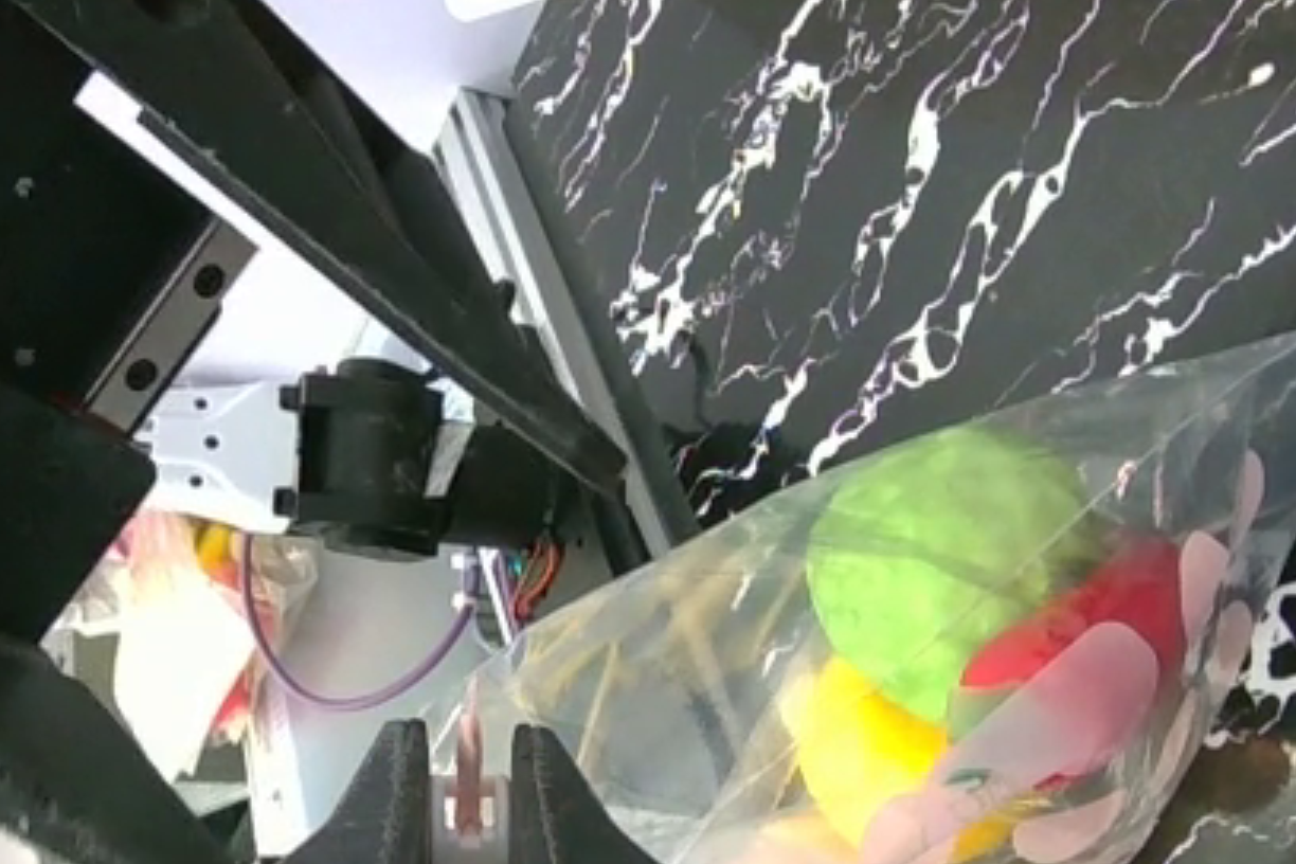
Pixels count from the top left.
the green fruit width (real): 73 mm.
